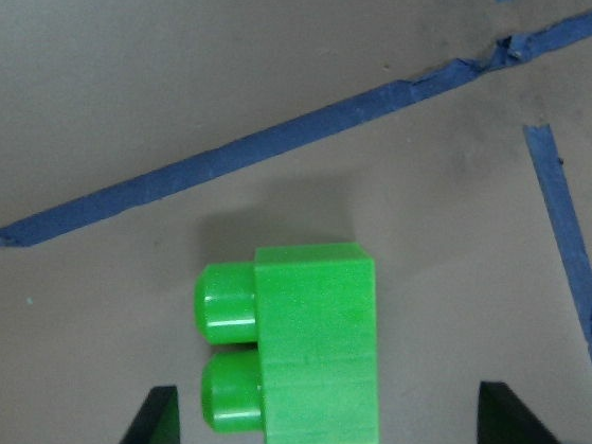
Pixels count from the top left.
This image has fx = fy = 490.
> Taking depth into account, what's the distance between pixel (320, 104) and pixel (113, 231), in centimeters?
8.8 centimeters
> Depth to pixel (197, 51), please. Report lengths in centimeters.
17.2 centimeters
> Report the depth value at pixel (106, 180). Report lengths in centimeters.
17.6 centimeters
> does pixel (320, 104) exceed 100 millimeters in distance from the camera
yes
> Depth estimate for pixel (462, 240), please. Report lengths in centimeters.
18.7 centimeters
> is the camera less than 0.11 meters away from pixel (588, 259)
no
